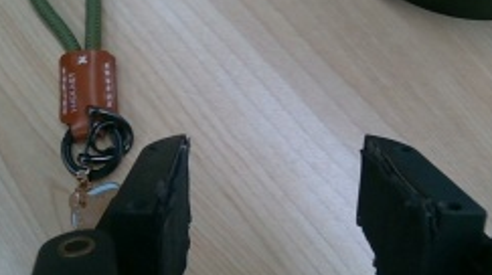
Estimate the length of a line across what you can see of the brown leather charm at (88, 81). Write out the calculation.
Actual size: about 3.6 cm
Opposite edges: (88, 51), (88, 130)
Apparent size = 130 - 51 = 79 px
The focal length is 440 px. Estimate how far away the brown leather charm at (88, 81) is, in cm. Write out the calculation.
Depth = focal length * actual size / apparent size = 440 * 3.6 / 79 = 20.1 cm
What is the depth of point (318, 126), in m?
0.198
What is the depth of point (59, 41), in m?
0.211
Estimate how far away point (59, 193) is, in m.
0.194
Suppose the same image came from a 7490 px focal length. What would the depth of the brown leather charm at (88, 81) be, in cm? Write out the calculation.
Depth = focal length * actual size / apparent size = 7490 * 3.6 / 79 = 341.3 cm
